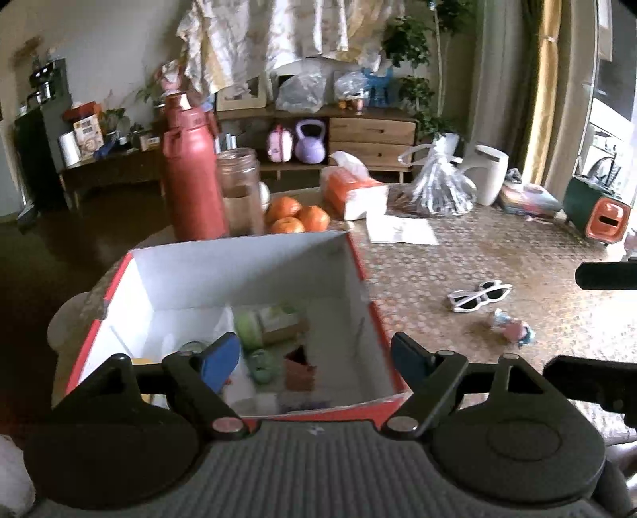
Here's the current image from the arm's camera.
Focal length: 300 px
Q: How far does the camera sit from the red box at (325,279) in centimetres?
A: 39 centimeters
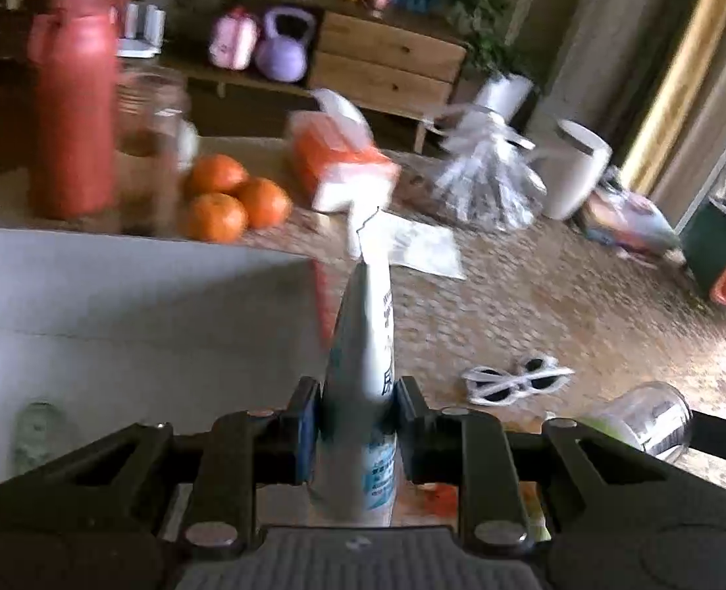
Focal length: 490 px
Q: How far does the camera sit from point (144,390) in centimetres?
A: 34 centimeters
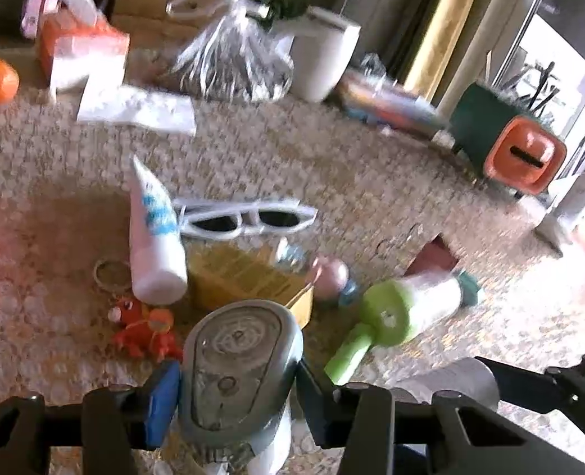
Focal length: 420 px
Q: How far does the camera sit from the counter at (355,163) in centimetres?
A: 52 centimeters
